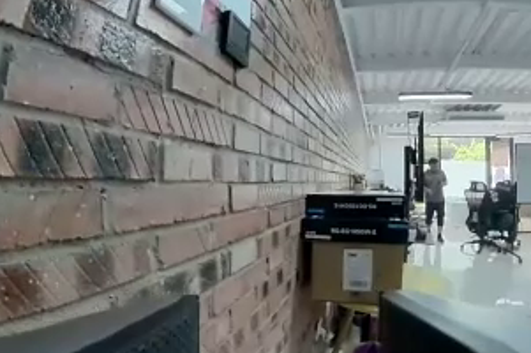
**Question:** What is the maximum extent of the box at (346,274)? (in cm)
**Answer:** roughly 31.5 cm

